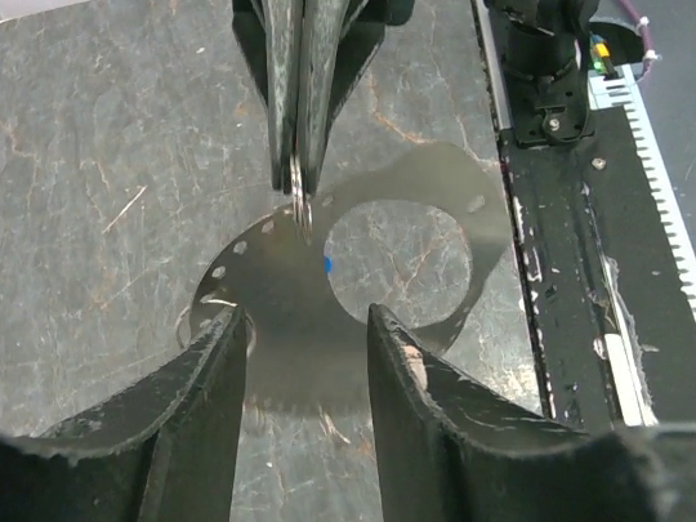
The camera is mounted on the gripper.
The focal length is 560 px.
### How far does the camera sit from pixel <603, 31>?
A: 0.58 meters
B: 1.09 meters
A

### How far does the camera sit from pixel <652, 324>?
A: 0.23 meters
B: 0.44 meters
B

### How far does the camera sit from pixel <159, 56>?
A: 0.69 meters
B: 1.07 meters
A

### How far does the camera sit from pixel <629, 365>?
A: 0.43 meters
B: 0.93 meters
A

